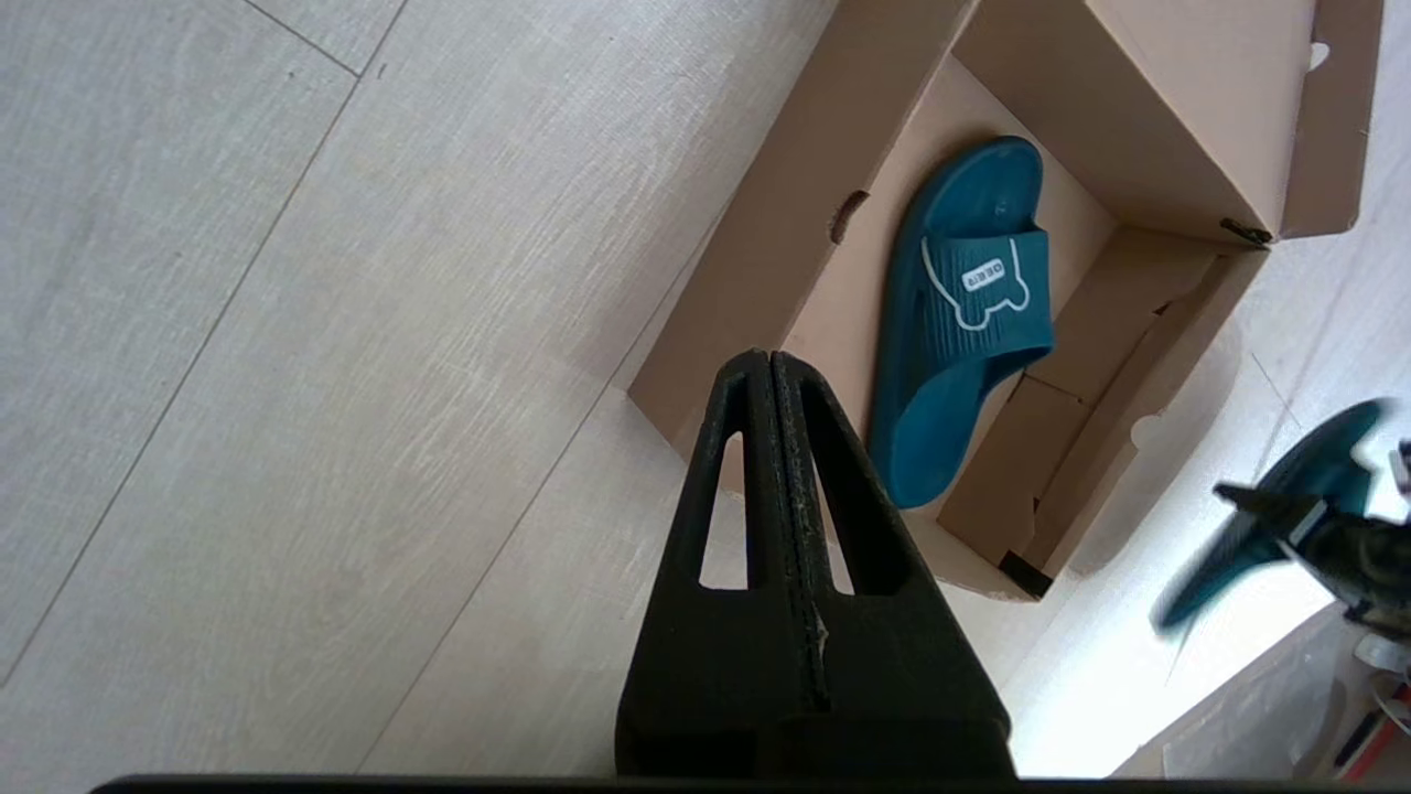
(1) The slipper near (967, 323) width? Roughly is fine. Tell me briefly.
Solution: The slipper near (967, 323) measures 5 inches across.
(2) Can u tell how long the slipper near (967, 323) is
Roughly is fine. Tell me briefly.
Solution: Taking its longest dimension, the slipper near (967, 323) measures about 10 inches.
